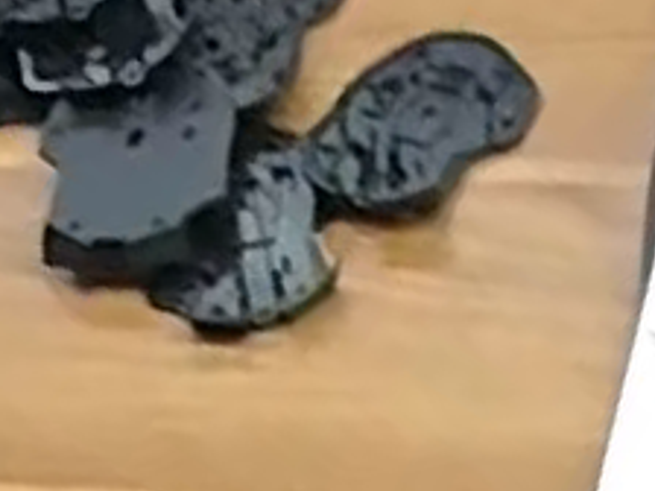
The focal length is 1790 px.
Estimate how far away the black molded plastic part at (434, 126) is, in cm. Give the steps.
Opposite edges: (320, 199), (511, 52)
Real span ≈ 9.5 cm
Apparent span = √((511 − 320)² + (199 − 52)²) = 241 px
Depth = focal length × real span ÷ apparent span = 1790 × 9.5 ÷ 241 = 70.6 cm
